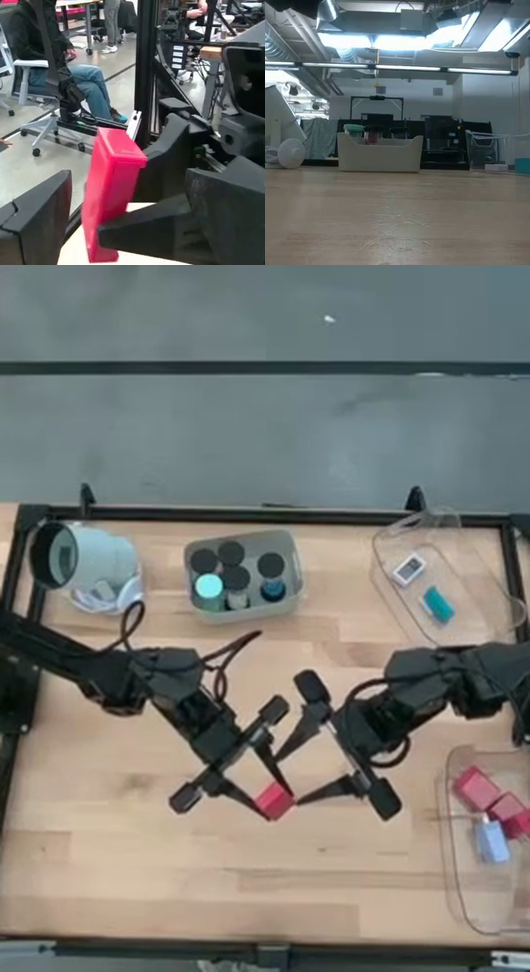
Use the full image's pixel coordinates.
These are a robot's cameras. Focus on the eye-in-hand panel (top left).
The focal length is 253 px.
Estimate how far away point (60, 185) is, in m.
0.088
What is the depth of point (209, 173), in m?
0.091
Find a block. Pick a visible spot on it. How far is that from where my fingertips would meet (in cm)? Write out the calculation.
Where the fingertips would meet: at (133, 181), depth ≈ 10.9 cm
Block: at (108, 193), depth ≈ 11.7 cm
Ahead = object depth − fingertip depth = 11.7 − 10.9 = 0.8 cm
Right of the fingertips ≈ -1.0 cm
Down from the fingertips ≈ 0.7 cm
Total distance = √(ahead² + right² + down²) = √(0.8² + (-1.0)² + 0.7²) = 1.5 cm
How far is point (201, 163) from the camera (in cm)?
17.5
